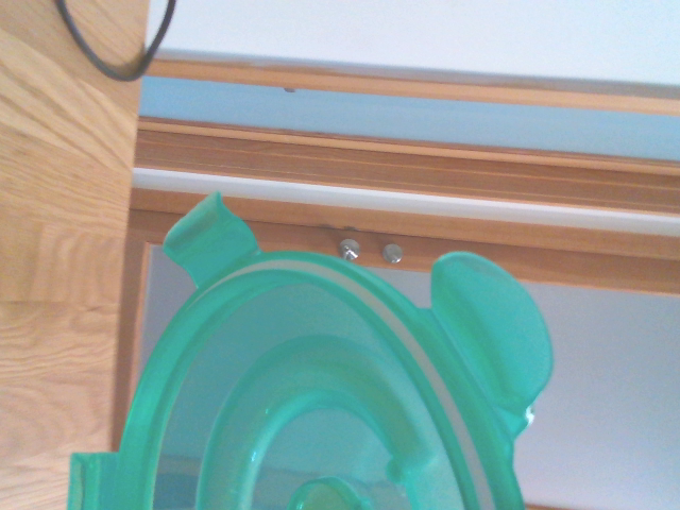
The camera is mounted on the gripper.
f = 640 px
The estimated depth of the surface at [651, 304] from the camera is two hundred centimetres.
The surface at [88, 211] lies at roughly fifty-one centimetres from the camera.
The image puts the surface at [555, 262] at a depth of two hundred ten centimetres.
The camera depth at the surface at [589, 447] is two hundred eighteen centimetres.
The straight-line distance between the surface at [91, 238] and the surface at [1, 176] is twelve centimetres.
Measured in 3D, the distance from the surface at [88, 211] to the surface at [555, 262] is one hundred eighty-three centimetres.
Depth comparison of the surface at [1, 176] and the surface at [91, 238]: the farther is the surface at [91, 238].
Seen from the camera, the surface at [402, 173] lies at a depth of one hundred ninety-seven centimetres.
